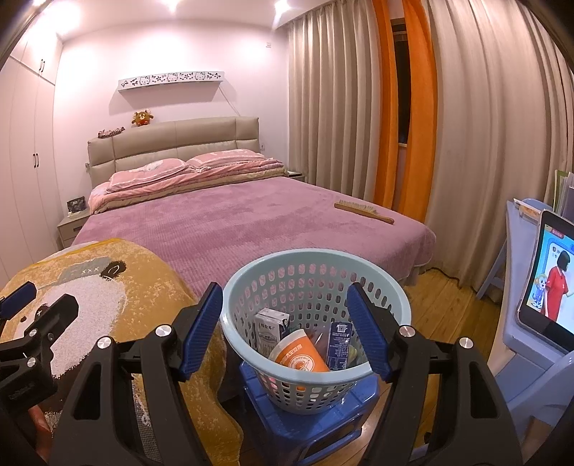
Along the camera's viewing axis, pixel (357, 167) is 183.0 centimeters out.
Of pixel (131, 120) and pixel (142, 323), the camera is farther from pixel (131, 120).
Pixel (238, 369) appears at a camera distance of 40.2 centimeters.
